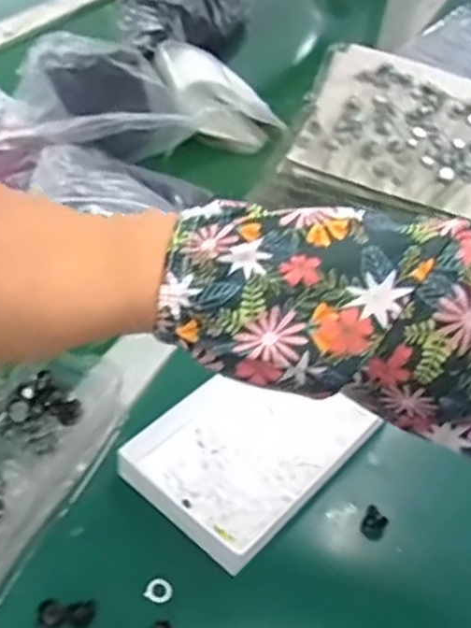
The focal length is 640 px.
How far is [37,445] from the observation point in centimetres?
38.8

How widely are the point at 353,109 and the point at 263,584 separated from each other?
42.0 centimetres

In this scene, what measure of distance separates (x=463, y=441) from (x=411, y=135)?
1.242 ft

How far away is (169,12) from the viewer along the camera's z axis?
888mm

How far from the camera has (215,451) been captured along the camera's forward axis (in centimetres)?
41.5

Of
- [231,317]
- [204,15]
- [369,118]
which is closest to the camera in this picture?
[231,317]

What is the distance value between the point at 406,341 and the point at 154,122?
1.416 ft

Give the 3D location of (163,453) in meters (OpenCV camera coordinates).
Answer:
(-0.047, 0.090, 0.406)

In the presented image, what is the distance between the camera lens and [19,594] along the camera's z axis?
0.333 metres

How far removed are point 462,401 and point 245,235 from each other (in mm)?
112

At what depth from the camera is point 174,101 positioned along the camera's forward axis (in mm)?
672

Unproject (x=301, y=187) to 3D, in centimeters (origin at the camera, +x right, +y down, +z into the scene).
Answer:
(5.9, -11.1, 57.8)

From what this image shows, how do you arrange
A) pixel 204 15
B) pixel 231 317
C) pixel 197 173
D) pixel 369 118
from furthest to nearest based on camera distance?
1. pixel 204 15
2. pixel 197 173
3. pixel 369 118
4. pixel 231 317

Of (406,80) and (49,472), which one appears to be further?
(406,80)

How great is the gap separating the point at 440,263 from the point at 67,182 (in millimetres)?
269

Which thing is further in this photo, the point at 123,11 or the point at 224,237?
the point at 123,11

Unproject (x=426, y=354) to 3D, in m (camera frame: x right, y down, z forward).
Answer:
(0.076, 0.016, 0.253)

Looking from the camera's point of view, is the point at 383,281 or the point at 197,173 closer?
the point at 383,281

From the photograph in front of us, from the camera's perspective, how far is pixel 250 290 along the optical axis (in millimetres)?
242

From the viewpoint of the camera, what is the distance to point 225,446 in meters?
0.418

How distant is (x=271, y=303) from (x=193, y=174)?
1.708ft

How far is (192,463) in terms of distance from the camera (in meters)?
0.406

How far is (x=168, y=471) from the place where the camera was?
40.0 centimetres
